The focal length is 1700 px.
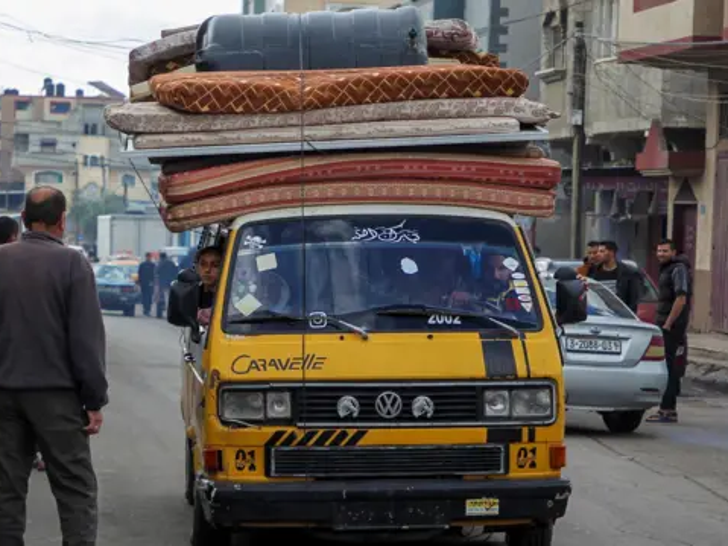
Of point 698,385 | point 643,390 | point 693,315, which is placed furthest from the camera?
point 693,315

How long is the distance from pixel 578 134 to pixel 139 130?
23845 millimetres

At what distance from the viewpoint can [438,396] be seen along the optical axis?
27.2 ft

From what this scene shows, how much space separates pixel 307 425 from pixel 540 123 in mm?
2270

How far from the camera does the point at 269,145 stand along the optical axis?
913cm

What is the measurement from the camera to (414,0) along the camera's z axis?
49.6 meters

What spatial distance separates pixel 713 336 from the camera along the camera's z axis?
3068 cm

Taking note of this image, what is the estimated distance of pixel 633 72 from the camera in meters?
33.5

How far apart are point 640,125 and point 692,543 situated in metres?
24.3

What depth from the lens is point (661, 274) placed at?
17.1 m

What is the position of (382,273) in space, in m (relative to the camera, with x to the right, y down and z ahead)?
(0.09, 0.00, 8.85)

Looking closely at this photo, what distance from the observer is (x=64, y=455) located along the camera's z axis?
24.3 feet

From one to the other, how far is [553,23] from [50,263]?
109 feet

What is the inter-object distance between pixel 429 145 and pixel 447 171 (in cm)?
18

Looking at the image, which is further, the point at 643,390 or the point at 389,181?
the point at 643,390

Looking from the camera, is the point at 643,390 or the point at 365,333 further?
the point at 643,390

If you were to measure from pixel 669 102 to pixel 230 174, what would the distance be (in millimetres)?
24317

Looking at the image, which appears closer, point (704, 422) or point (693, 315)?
point (704, 422)

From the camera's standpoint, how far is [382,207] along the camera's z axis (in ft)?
29.6

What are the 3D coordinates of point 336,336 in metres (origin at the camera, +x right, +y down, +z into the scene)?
(-0.14, 0.32, 8.45)

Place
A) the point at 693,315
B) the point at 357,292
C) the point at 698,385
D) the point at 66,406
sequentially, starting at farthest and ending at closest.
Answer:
1. the point at 693,315
2. the point at 698,385
3. the point at 357,292
4. the point at 66,406

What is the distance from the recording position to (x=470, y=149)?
30.5 ft

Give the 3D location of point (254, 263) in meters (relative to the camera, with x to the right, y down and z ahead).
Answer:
(-0.57, -0.05, 8.87)
